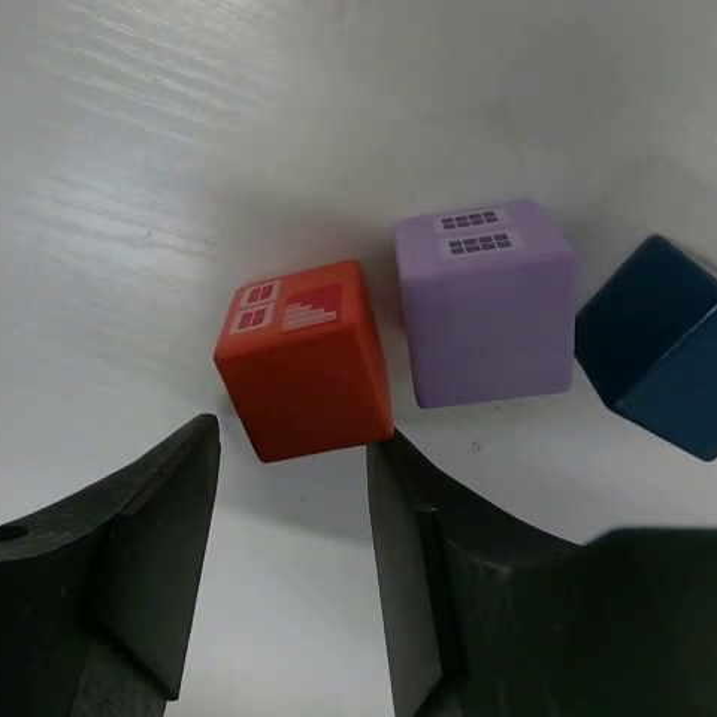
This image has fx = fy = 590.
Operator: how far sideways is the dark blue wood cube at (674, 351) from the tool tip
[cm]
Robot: The arm's lateral step to align the jaws with the dark blue wood cube at (674, 351) is 7.3cm to the right.
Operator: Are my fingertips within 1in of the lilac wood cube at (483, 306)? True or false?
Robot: false
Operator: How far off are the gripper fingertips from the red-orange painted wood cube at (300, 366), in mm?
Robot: The Euclidean distance from the gripper fingertips to the red-orange painted wood cube at (300, 366) is 42mm.
